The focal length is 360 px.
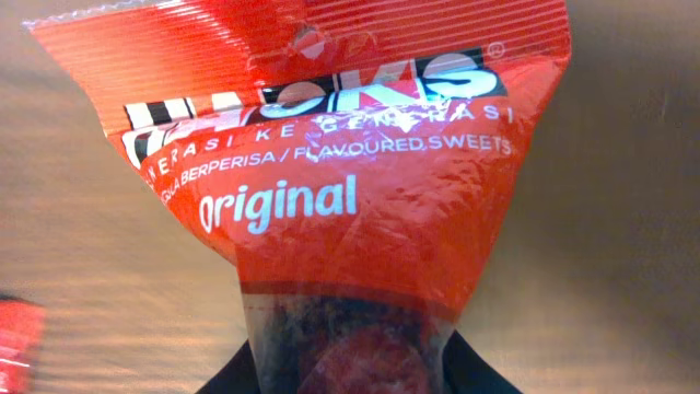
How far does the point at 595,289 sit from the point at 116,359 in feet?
0.601

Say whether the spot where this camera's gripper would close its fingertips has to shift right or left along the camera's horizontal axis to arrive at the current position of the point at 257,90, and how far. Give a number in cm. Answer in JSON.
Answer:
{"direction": "left", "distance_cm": 2.7}

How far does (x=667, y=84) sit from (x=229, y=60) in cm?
15.4

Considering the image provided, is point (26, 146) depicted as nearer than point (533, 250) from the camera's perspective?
No

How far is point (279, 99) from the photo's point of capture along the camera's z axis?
0.354 ft

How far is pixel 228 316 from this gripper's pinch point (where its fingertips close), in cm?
6.3

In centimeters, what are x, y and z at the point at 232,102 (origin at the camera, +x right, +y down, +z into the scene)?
(-3.5, -2.8, 10.8)

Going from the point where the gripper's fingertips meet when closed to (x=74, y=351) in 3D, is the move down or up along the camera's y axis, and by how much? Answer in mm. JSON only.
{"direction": "down", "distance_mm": 28}

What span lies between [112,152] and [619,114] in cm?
20.0

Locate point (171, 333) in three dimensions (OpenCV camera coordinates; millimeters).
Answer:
(-69, 54, 138)

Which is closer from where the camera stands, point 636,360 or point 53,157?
point 636,360

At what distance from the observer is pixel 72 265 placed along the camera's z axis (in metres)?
0.144

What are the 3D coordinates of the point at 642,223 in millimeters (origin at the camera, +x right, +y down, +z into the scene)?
(106, 10, 126)

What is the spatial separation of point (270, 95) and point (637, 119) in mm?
131

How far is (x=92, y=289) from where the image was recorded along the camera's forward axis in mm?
143

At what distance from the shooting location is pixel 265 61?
4.11 inches

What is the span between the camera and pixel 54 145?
15.0 centimetres

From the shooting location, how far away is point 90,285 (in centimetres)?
14.3

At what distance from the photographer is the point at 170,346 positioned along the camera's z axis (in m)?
0.138

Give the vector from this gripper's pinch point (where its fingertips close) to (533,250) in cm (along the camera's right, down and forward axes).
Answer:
(6.8, -1.5, 3.4)

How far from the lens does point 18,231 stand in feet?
0.485

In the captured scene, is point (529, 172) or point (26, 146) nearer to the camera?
point (529, 172)

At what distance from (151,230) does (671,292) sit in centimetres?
19.4

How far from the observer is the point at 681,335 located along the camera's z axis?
0.399 feet

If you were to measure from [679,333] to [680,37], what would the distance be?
0.348 ft
